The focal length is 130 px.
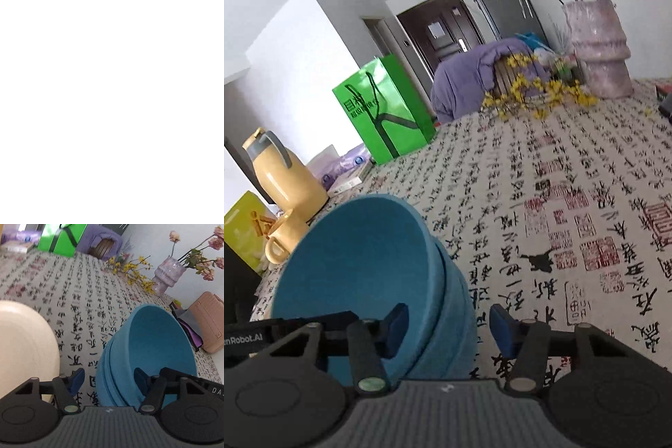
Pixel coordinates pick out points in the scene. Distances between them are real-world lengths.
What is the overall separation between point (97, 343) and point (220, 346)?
26.19 inches

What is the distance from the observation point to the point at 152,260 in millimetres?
1393

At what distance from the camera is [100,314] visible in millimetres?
327

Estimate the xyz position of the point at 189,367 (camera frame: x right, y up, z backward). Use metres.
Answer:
(0.126, -0.051, -0.182)

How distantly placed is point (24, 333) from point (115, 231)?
10.709ft

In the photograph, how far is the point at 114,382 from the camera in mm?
109

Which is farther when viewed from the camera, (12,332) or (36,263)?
(36,263)

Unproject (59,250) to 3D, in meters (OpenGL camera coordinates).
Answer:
(-0.228, 0.381, -0.454)

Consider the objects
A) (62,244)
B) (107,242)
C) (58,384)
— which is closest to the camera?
(58,384)

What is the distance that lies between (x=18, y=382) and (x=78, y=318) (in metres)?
0.18

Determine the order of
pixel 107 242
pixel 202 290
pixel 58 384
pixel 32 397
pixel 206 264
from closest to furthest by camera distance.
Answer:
1. pixel 32 397
2. pixel 58 384
3. pixel 206 264
4. pixel 202 290
5. pixel 107 242

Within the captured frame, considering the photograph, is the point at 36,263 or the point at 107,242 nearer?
the point at 36,263

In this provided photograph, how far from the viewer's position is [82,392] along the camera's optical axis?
0.18 m

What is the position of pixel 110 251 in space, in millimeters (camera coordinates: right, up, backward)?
(-5, 783, -1036)

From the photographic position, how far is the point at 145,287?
2.106 ft

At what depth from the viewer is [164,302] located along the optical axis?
2.300ft

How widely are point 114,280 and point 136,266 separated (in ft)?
0.46

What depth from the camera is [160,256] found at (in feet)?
4.14

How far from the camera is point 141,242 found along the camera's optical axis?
165.2cm

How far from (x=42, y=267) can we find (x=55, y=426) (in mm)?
447

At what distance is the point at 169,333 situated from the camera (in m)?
0.20

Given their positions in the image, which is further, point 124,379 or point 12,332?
point 12,332

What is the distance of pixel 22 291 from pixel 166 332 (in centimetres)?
31.8
